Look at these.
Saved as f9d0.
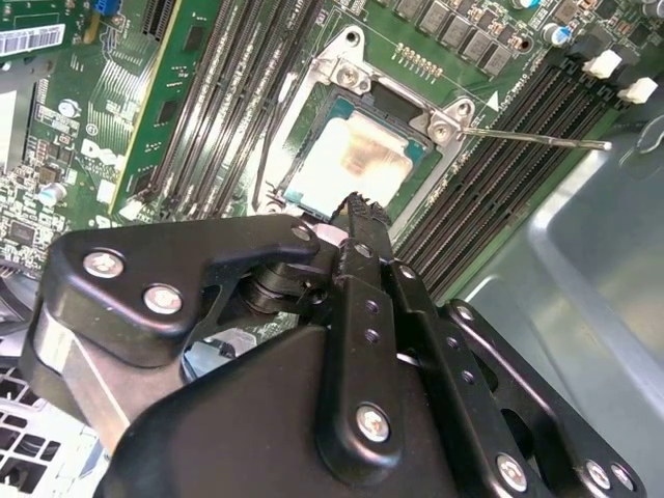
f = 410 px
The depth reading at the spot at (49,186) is 19.2 cm.
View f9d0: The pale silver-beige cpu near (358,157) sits 18.0 cm from the camera.
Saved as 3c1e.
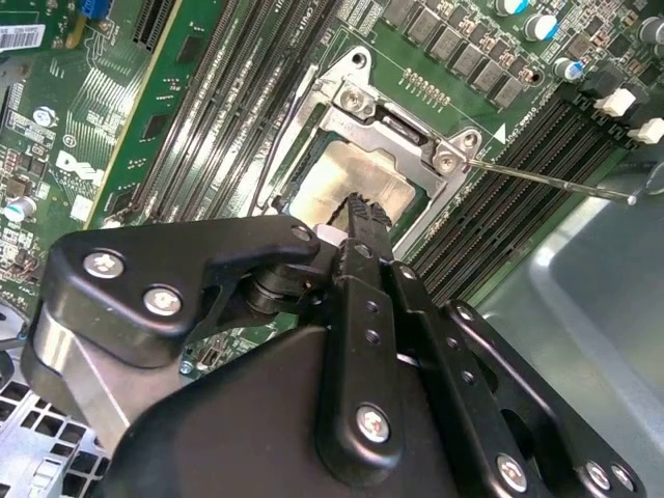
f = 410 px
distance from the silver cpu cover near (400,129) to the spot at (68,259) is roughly 12.8 cm
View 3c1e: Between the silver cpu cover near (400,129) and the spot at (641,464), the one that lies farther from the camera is the silver cpu cover near (400,129).
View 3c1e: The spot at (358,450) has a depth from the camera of 5.7 cm.
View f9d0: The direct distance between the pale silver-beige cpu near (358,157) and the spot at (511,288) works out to 9.8 cm.
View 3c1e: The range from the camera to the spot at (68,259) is 6.6 cm.
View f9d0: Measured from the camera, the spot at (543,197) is 19.9 cm away.
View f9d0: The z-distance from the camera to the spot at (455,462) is 7.0 cm.
